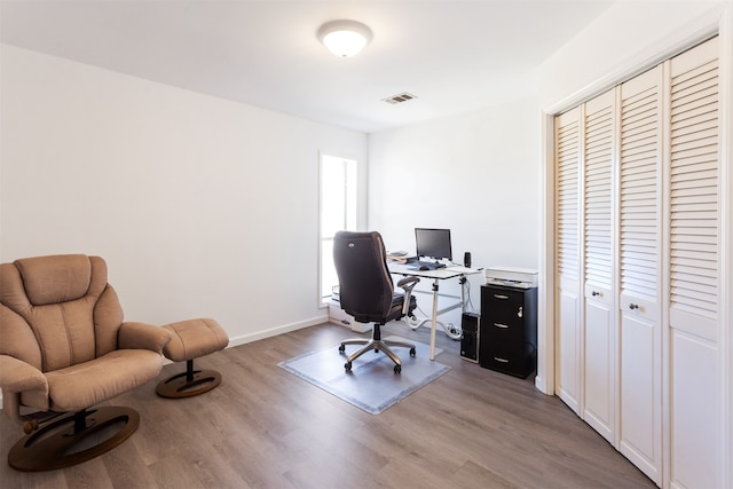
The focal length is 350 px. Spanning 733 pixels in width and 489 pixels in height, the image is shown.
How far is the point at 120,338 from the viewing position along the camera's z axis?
2482 mm

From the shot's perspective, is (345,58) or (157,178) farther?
(157,178)

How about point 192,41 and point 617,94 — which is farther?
point 192,41

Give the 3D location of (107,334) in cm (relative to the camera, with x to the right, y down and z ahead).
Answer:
(-182, 63, 245)

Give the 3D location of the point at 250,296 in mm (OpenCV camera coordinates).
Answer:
(-1289, 572, 3875)

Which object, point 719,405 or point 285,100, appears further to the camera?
point 285,100

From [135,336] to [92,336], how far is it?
29 centimetres

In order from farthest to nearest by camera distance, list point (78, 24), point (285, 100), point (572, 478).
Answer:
1. point (285, 100)
2. point (78, 24)
3. point (572, 478)

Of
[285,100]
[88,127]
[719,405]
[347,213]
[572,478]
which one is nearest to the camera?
[719,405]

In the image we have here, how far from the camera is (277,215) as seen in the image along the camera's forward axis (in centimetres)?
409

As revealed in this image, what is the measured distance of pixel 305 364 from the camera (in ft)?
10.6

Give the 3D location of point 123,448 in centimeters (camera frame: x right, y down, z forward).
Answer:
(-143, 120, 205)

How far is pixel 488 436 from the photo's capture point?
2166 millimetres

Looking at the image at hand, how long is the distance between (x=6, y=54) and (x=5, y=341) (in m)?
2.00

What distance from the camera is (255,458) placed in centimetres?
197

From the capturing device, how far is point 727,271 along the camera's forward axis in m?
1.35

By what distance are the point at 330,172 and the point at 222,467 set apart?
3.71 meters

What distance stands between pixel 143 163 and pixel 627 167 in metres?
3.62

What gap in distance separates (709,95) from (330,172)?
392 centimetres

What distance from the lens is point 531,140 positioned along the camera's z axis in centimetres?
349

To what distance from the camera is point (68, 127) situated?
2713 millimetres

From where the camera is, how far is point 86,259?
2518 millimetres

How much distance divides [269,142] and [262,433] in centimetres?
298
